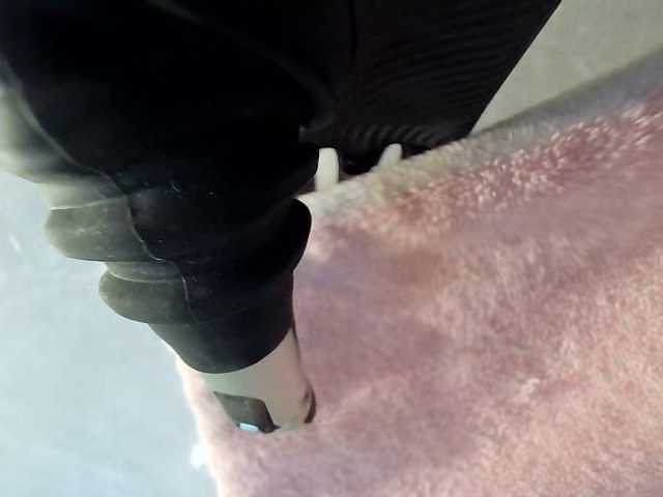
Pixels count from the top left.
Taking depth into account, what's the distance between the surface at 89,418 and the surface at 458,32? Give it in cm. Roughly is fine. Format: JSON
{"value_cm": 36}
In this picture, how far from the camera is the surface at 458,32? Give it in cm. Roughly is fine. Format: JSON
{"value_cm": 9}
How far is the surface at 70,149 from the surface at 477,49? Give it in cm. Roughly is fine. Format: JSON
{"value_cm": 11}
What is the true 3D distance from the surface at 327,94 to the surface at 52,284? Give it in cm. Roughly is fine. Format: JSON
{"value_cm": 29}
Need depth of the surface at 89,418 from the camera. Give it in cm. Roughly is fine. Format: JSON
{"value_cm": 27}
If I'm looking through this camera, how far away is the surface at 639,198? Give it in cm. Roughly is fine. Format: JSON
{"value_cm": 15}
